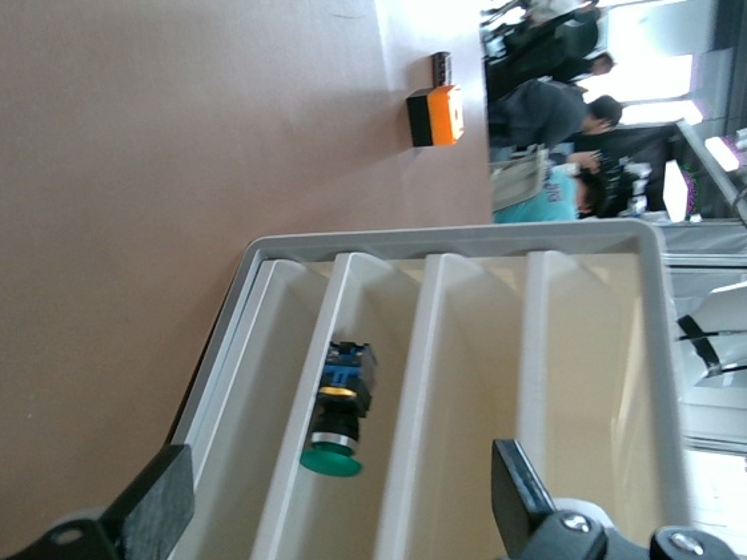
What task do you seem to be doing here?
You seem to be sorting small parts into or out of a divided tray.
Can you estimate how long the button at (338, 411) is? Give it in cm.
8.0 cm
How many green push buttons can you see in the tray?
Just one
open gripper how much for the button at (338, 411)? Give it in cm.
3.3 cm
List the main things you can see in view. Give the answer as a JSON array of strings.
["divided tray", "green push button", "orange and black block-shaped part", "brown tabletop", "gripper fingers", "people in the background"]
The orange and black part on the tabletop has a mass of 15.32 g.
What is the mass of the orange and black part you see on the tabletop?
The orange and black part has a mass of 15.32 g.
